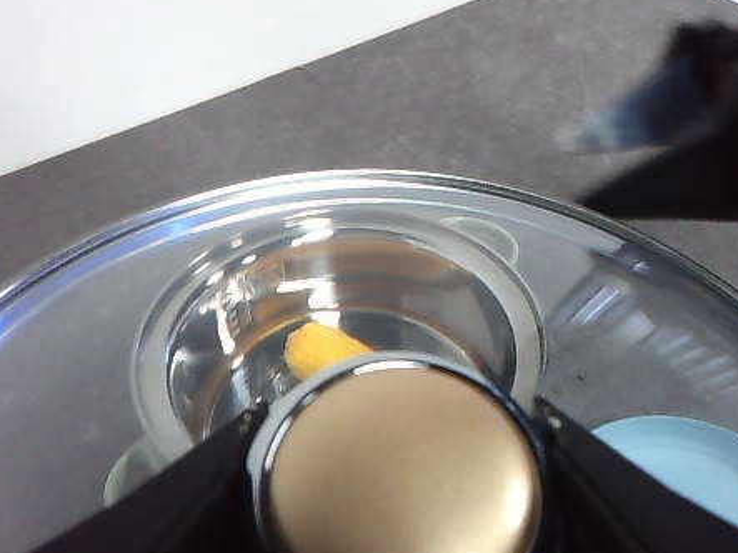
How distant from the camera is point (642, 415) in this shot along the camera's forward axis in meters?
0.545

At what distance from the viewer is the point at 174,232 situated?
0.677ft

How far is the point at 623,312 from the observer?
0.719ft

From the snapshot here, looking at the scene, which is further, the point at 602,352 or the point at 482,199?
the point at 602,352

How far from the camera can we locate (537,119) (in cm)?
81.5

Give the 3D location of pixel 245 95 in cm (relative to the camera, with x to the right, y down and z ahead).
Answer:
(-14.0, -20.6, 86.6)

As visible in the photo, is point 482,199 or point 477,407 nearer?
point 477,407

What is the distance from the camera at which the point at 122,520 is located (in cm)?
9.1

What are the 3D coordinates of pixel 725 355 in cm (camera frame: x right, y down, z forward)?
(9.4, 2.1, 19.7)

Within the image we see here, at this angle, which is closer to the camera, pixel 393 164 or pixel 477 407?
pixel 477 407

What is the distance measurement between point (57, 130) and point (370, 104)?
1.076 feet

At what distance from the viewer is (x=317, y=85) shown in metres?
0.876

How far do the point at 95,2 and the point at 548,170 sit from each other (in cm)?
46.6

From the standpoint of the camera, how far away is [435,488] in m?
0.100

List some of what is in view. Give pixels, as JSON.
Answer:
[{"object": "glass lid", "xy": [55, 373]}]

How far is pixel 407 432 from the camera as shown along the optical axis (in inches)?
4.13

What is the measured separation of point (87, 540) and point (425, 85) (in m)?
0.826

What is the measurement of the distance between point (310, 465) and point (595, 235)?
13.9 centimetres
